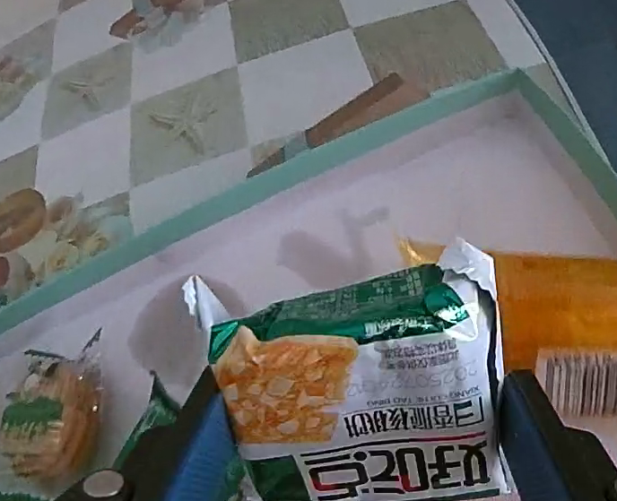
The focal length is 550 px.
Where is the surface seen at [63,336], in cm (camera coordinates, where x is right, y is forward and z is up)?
(-11.7, 24.3, -4.1)

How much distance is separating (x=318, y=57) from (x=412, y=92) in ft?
0.191

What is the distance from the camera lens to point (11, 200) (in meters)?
0.297

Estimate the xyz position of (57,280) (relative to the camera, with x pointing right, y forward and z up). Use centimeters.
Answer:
(-11.1, 22.6, -1.4)

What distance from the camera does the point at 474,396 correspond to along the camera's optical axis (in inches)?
4.00

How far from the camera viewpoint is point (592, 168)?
0.640ft

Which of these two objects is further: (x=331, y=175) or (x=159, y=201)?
(x=159, y=201)

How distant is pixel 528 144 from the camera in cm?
22.5

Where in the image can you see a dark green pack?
(153, 416)

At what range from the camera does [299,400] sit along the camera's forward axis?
10.7cm

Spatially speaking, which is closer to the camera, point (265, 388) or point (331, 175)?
point (265, 388)

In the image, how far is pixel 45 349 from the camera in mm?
243

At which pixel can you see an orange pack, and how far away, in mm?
[604, 327], 147 mm

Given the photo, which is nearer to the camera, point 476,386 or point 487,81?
point 476,386

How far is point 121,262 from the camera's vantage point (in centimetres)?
23.1

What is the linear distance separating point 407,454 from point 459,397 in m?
0.017

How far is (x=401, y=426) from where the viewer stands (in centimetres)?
10.5

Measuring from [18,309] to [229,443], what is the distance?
167mm

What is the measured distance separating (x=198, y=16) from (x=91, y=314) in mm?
195
